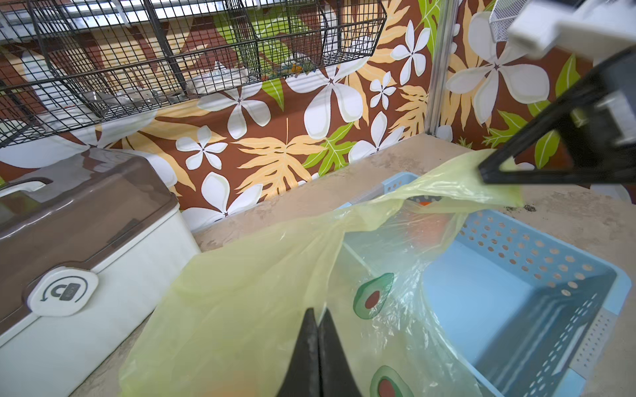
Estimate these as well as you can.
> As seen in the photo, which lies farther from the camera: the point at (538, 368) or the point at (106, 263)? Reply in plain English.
Of the two, the point at (538, 368) and the point at (106, 263), the farther is the point at (106, 263).
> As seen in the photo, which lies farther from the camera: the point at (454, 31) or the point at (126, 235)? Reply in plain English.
Of the two, the point at (454, 31) and the point at (126, 235), the farther is the point at (454, 31).
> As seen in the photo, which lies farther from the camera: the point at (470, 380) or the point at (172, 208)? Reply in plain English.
Of the two, the point at (470, 380) and the point at (172, 208), the farther is the point at (172, 208).
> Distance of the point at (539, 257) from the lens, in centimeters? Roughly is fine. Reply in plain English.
From the viewpoint of this photo, the point at (539, 257) is 30 cm away.
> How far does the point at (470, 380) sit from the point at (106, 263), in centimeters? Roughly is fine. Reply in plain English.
Straight-line distance, the point at (106, 263) to the point at (470, 380): 43 cm.
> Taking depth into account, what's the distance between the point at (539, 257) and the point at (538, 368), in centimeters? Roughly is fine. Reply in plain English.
The direct distance between the point at (539, 257) and the point at (538, 368) works out to 13 cm.
